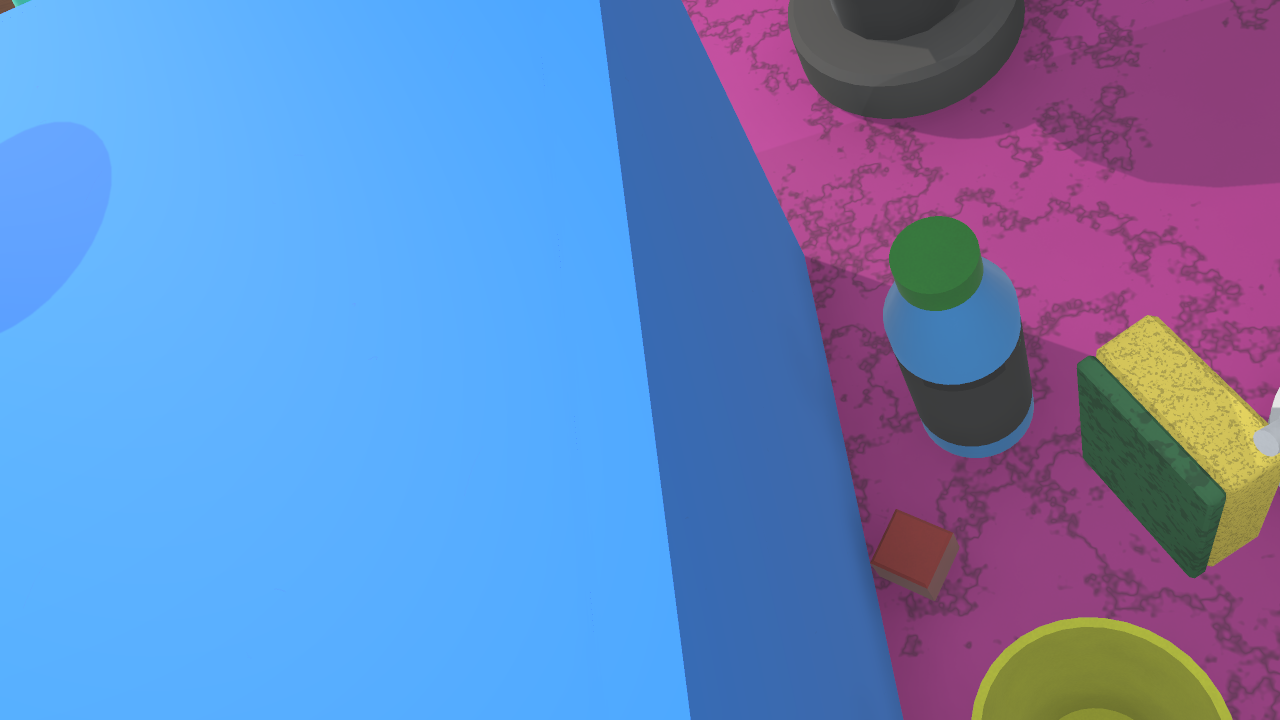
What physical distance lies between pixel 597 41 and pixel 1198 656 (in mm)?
331

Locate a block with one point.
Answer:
(915, 554)

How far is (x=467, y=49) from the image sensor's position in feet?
0.935

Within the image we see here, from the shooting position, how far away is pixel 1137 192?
50.8 cm

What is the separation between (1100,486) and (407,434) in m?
0.328

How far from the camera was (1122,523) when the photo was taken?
0.453 meters

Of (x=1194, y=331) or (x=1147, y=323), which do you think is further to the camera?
(x=1194, y=331)

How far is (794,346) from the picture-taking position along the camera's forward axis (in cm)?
43.9

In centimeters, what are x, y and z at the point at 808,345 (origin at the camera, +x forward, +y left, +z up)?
(48.0, -7.3, 0.6)

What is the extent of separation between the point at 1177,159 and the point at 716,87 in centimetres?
23.2

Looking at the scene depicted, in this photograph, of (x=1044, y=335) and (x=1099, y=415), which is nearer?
(x=1099, y=415)

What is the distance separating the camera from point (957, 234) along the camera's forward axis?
37.7 cm

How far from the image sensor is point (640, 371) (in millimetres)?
227

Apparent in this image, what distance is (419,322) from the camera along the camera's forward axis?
0.832ft

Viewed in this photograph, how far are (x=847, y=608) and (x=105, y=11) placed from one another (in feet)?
1.032

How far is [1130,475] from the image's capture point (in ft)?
1.181

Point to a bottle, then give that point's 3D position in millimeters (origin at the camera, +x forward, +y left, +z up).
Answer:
(958,339), at (393, -112, 7)

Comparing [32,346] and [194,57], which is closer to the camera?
[32,346]

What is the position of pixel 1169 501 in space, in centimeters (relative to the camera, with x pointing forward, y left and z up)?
(33.8, -16.1, -4.3)
